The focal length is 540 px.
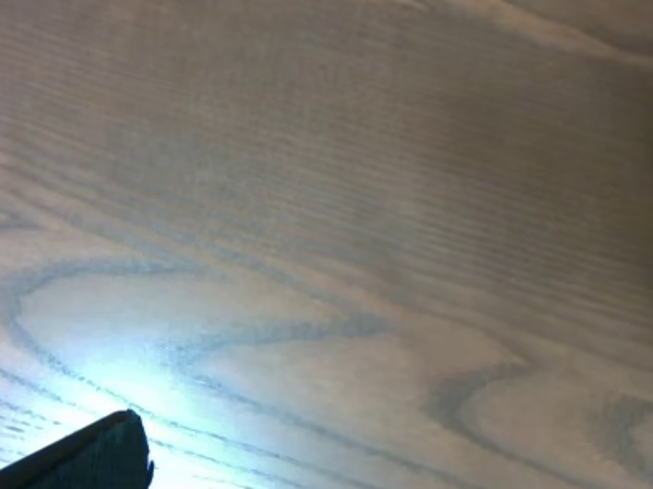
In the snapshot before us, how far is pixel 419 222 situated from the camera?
0.292m

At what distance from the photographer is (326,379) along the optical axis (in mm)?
285

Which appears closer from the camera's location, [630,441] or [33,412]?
[630,441]

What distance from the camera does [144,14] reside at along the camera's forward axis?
0.316 m

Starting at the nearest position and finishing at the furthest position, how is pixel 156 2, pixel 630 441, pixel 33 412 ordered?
pixel 630 441, pixel 33 412, pixel 156 2

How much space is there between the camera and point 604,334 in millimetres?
277

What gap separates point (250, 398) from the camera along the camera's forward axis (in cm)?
28.7

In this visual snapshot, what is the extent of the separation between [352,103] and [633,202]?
0.555ft

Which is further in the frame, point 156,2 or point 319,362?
point 156,2

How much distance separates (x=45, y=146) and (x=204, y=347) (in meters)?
0.138

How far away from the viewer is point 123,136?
1.011ft

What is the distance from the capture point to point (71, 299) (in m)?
0.299

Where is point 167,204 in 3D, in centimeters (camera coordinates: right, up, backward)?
(-8.3, 2.1, -30.2)

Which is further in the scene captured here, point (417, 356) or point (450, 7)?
point (450, 7)

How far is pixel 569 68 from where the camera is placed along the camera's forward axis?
29.7 centimetres

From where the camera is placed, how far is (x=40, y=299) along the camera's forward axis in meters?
0.300

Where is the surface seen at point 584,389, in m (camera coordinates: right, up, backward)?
(0.141, -0.079, -0.275)

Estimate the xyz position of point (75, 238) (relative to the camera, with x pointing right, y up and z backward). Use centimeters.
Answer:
(-13.1, 0.3, -30.3)

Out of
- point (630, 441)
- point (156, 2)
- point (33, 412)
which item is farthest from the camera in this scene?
point (156, 2)

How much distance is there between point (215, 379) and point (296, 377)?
4.2 cm

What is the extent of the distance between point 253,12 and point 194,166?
9.3 cm

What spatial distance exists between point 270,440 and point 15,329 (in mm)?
144

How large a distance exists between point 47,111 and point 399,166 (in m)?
0.192
